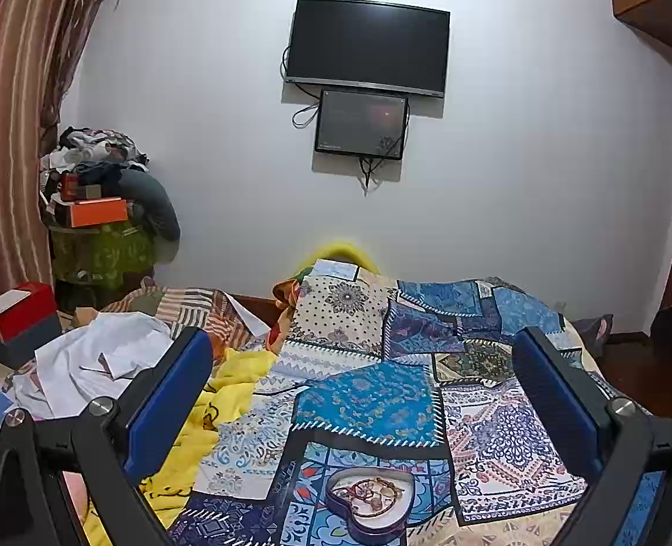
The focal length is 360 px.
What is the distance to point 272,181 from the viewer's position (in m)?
1.672

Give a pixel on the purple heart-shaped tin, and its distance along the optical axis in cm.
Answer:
(371, 524), 30.3 cm

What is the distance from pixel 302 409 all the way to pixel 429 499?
0.227 metres

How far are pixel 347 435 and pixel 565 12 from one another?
216.4 cm

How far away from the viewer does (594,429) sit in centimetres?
7.4

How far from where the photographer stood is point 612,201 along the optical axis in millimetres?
1557

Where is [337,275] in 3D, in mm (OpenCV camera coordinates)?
(3, 8, 955)

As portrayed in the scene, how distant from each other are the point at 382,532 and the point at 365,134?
149.3 cm

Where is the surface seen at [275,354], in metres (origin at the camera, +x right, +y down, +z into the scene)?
(-0.147, 0.199, 0.854)

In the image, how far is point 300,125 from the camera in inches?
62.29

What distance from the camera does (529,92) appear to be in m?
1.432

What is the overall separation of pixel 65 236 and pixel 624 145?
295.2cm

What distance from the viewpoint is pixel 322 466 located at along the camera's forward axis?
0.413m

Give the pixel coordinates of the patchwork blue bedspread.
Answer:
(368, 401)

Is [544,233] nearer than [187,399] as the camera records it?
No

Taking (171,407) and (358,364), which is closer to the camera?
(171,407)

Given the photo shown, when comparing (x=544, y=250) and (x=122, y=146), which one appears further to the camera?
(x=544, y=250)

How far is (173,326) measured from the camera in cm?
105.8

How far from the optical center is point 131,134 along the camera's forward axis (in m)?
1.638
